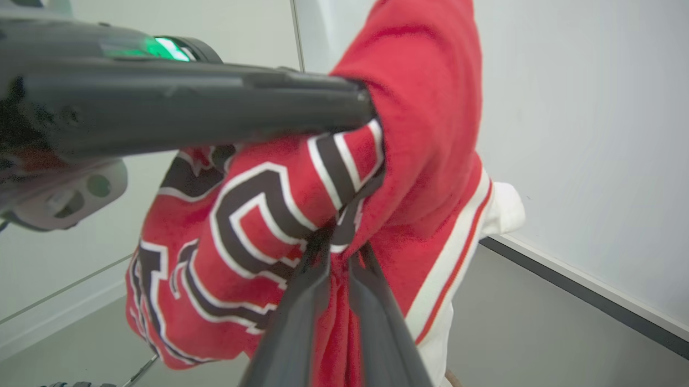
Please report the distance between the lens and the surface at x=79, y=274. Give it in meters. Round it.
It's about 0.56 meters away.
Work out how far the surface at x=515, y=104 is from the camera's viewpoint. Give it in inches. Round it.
Its depth is about 23 inches.
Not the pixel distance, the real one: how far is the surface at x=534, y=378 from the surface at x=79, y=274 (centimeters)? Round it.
Straight line: 97 centimeters.
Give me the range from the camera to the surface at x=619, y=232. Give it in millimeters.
512 millimeters, roughly.
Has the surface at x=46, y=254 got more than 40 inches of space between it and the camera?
no
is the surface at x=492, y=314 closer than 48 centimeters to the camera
no
